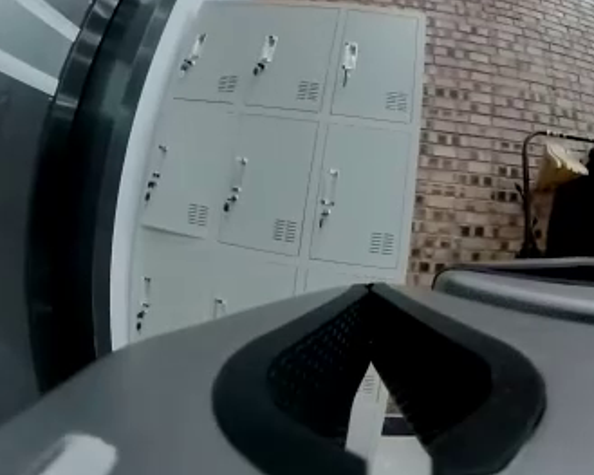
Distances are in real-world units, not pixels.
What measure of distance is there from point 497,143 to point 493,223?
39.5cm

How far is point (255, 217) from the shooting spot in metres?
0.854

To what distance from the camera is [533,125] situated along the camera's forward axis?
0.962m

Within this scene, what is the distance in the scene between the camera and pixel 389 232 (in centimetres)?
77.7

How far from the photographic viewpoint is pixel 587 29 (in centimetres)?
75.4

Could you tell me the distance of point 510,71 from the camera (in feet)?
3.105

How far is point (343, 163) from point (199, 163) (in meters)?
0.471

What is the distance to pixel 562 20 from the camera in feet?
2.612

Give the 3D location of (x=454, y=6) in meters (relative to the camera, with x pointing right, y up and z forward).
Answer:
(0.820, 1.237, 0.956)

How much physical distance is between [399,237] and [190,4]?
3.844 ft

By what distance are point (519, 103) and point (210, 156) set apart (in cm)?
145.8

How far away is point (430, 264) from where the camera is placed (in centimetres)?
115.1

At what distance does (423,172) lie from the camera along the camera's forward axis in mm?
1111

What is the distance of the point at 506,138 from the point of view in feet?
3.298

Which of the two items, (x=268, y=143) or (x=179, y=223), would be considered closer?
(x=268, y=143)

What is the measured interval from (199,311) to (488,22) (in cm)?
192.3

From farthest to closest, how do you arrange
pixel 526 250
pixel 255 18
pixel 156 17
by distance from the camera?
pixel 526 250 → pixel 255 18 → pixel 156 17

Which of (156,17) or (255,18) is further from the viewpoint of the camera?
(255,18)

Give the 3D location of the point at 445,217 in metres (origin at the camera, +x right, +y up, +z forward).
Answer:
(0.659, 0.065, 1.114)

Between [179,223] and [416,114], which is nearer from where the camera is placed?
[416,114]

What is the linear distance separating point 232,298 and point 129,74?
2.519 feet

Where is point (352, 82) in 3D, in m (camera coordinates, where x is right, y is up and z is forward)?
(0.164, 0.488, 0.752)

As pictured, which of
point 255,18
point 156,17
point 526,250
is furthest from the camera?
point 526,250
